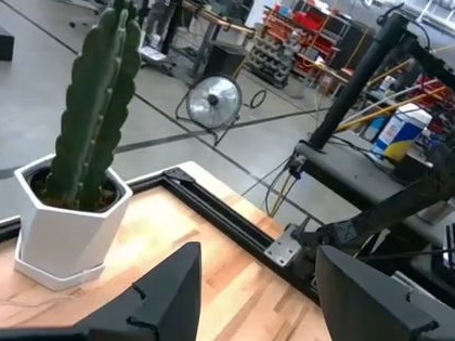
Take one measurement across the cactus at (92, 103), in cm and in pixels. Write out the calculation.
Physical size: about 6.6 cm
Edges: (66, 97), (127, 111)
Size in the image = sqrt((127 - 66)^2 + (111 - 97)^2) = 63 px
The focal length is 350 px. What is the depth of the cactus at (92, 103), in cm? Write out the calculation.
Distance = focal length * physical size / size in the image = 350 * 6.6 / 63 = 36.7 cm
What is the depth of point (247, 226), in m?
0.77
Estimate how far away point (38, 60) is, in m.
2.99
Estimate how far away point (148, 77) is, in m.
3.81
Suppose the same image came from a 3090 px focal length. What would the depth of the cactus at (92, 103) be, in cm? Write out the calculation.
Distance = focal length * physical size / size in the image = 3090 * 6.6 / 63 = 323.7 cm
